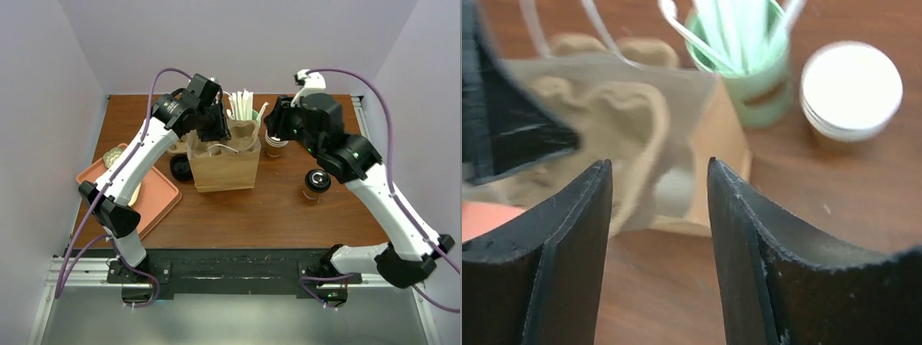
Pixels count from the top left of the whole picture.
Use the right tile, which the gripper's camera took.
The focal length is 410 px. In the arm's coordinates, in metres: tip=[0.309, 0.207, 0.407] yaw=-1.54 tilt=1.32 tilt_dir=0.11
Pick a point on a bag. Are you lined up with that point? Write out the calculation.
Bag: at (708, 135)
Where the gripper would land if lowered straight down: (762, 263)
Gap right in the picture ≈ -0.005 m
Gap up in the picture ≈ 0.061 m
Picture right, in the arm's axes = (cos(yaw), sin(yaw)) = (cos(-1.54), sin(-1.54)) = (0.031, -1.000)
Picture up, in the arm's axes = (-sin(yaw), cos(yaw)) = (1.000, 0.031)
Move = gap right * picture right + gap up * picture up = -0.005 * (0.031, -1.000) + 0.061 * (1.000, 0.031) = (0.061, 0.007) m
Goal = tip + move = (0.309, 0.207) + (0.061, 0.007) = (0.370, 0.214) m
Distance to move = sqrt(0.061^2 + 0.007^2) = 0.061 m
Lined up (within 0.02 m)? 0.061 >= 0.02, so no
